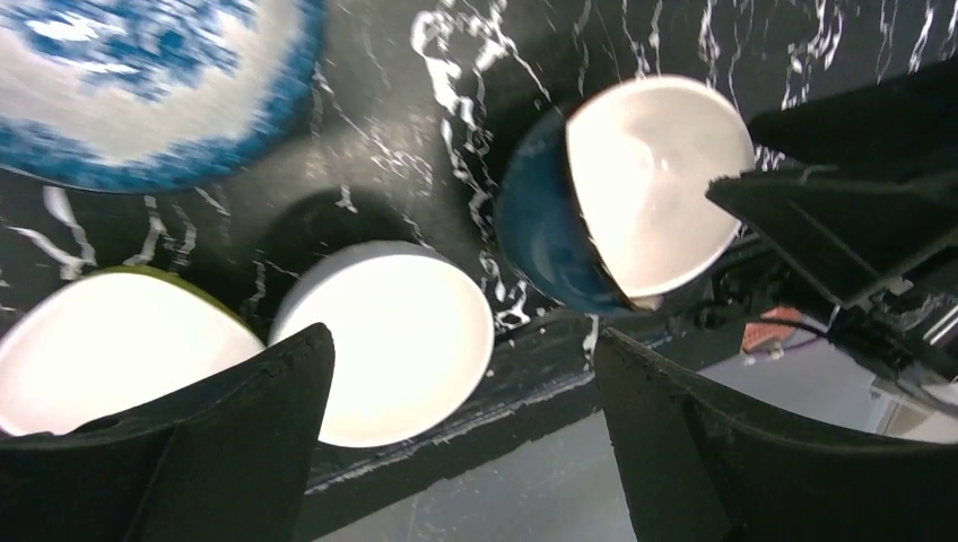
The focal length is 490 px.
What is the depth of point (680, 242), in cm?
28.4
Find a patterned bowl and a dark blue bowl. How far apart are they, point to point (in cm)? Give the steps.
Patterned bowl: pixel (137, 78), depth: about 17.1 cm
Dark blue bowl: pixel (540, 232), depth: about 23.8 cm
Offset in the image plane: about 16.0 cm
Depth offset = 23.8 - 17.1 = 6.7 cm
Total distance = sqrt(offset in the image plane^2 + depth offset^2) = sqrt(16.0^2 + 6.7^2) = 17.3 cm
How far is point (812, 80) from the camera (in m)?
0.37
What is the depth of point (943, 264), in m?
0.20
